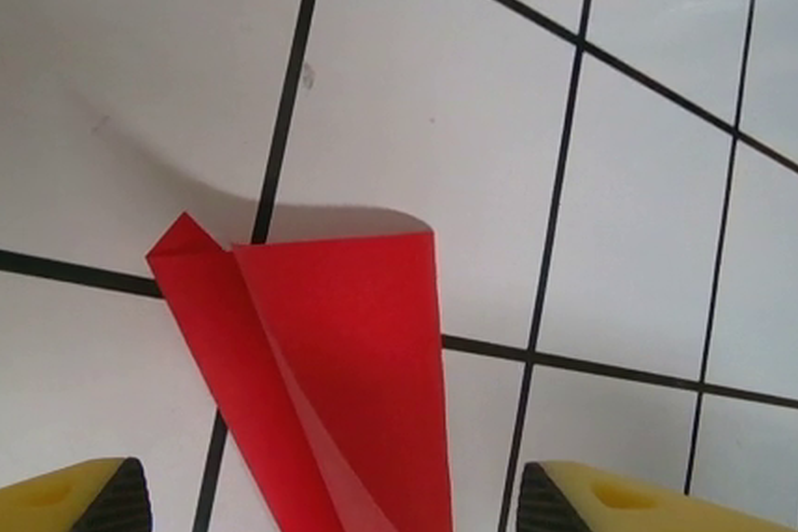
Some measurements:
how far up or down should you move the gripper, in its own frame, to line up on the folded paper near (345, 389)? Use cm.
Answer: down: 4.5 centimetres
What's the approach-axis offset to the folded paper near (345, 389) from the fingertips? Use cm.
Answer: 7.6 centimetres
